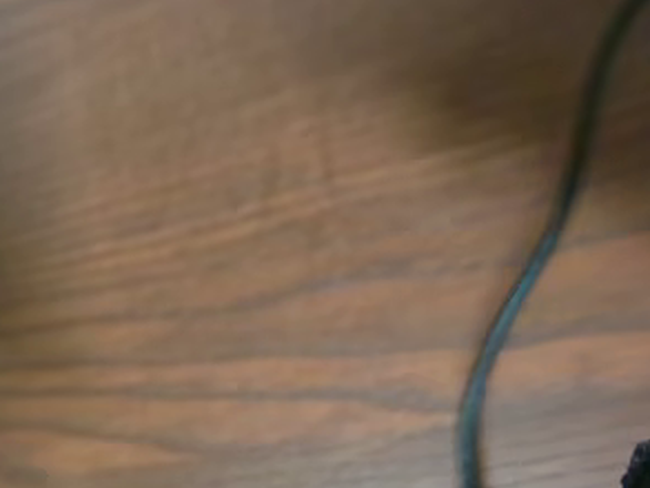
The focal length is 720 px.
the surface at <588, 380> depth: 9 in
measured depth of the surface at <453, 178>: 10 in
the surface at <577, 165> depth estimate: 9 in
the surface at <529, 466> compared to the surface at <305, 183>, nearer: the surface at <529, 466>
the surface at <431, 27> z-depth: 10 in
